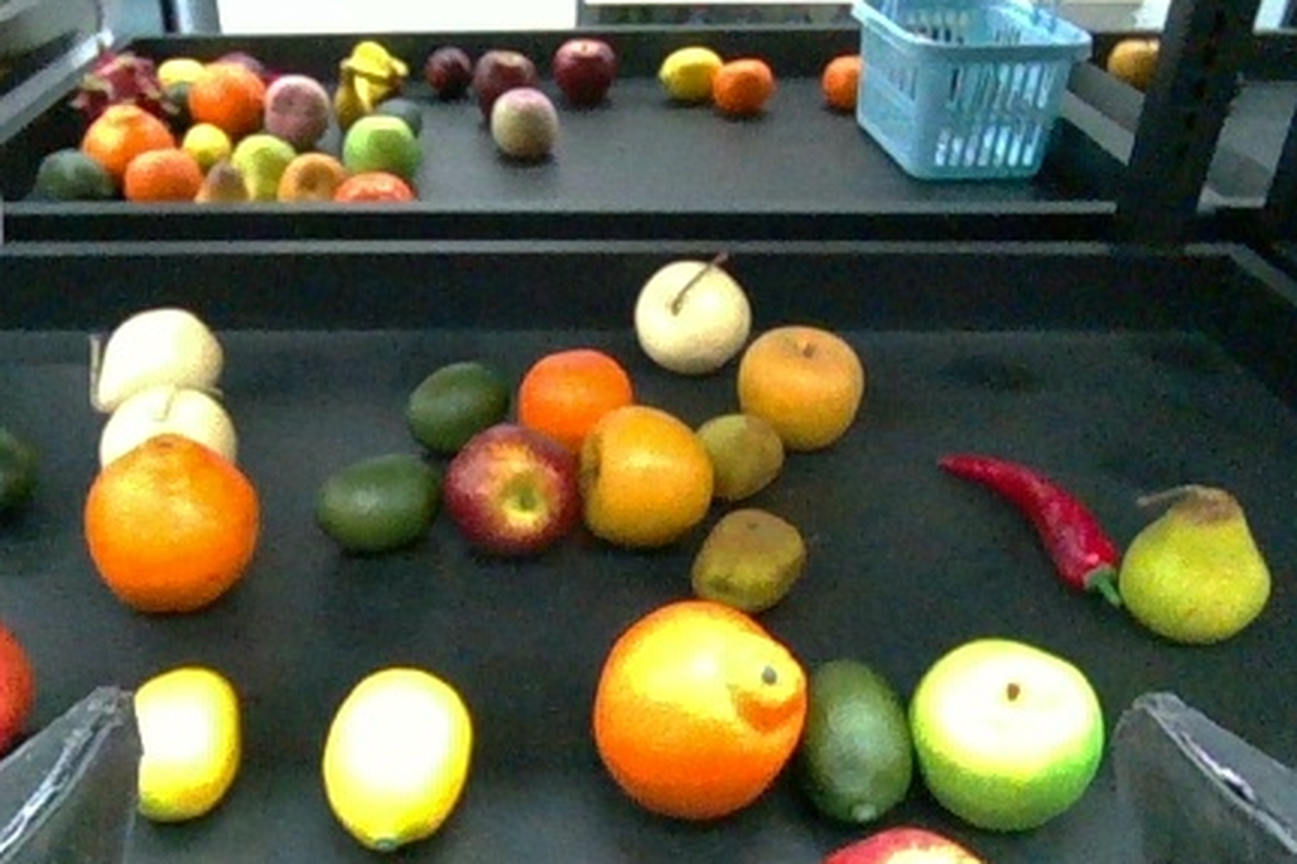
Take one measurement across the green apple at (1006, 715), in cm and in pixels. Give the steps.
True span ≈ 9.0 cm
Endpoints: (1006, 639), (1006, 829)
Span in the image = 829 - 639 = 190 px
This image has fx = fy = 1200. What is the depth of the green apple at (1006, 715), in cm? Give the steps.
Depth = focal length · true span / span in the image = 1200 · 9.0 / 190 = 56.8 cm
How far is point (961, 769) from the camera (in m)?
0.544
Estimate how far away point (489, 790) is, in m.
0.583
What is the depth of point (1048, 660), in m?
0.573
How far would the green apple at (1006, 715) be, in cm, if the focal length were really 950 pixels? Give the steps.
Depth = focal length · true span / span in the image = 950 · 9.0 / 190 = 45.0 cm
